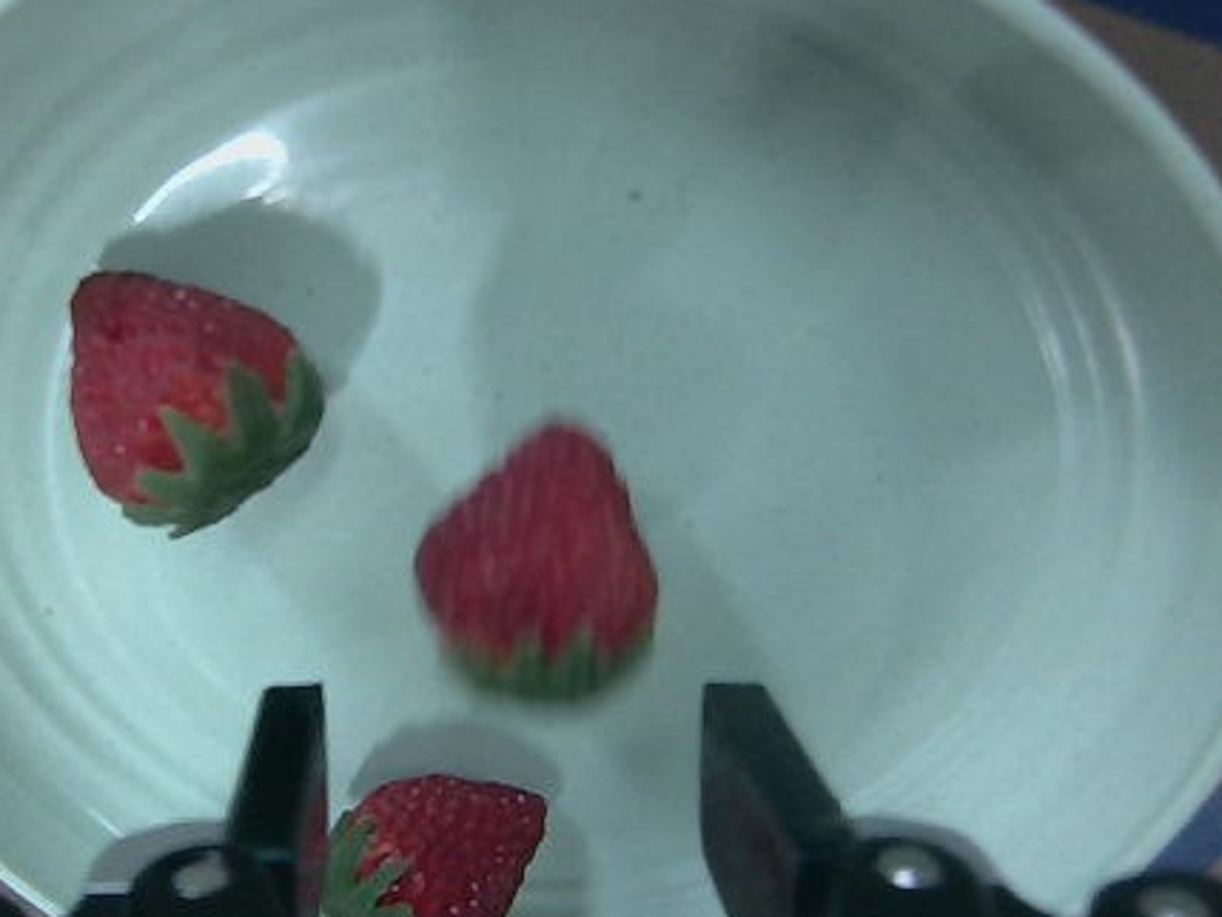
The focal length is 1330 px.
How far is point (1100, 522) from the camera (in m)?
0.17
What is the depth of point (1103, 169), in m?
0.14
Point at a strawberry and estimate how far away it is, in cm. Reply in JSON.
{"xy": [192, 391], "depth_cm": 15.8}
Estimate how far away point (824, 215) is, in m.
0.16
